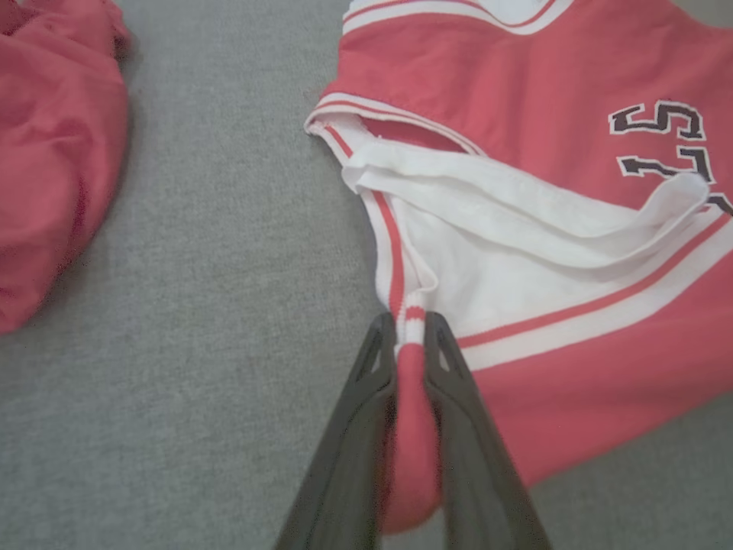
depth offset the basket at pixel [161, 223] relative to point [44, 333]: can't see any basket
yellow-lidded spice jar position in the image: no yellow-lidded spice jar in this image
point [243, 218] camera depth: 160 mm
depth of the red jersey at pixel [608, 76]: 196 mm
